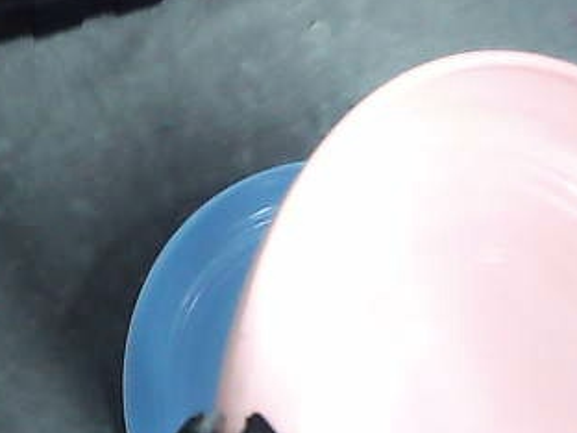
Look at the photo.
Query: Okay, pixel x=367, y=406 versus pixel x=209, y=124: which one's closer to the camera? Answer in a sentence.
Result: Pixel x=367, y=406 is closer.
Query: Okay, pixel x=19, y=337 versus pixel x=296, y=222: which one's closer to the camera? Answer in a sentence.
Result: Pixel x=296, y=222 is closer.
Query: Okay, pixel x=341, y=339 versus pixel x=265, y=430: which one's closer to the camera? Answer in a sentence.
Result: Pixel x=265, y=430 is closer.
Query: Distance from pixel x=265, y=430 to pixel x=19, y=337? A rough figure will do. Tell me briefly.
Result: Around 9 inches.
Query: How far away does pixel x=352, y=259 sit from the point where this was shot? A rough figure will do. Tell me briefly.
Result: 6 inches.
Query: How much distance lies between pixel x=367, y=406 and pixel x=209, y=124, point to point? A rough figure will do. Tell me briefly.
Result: ~10 inches
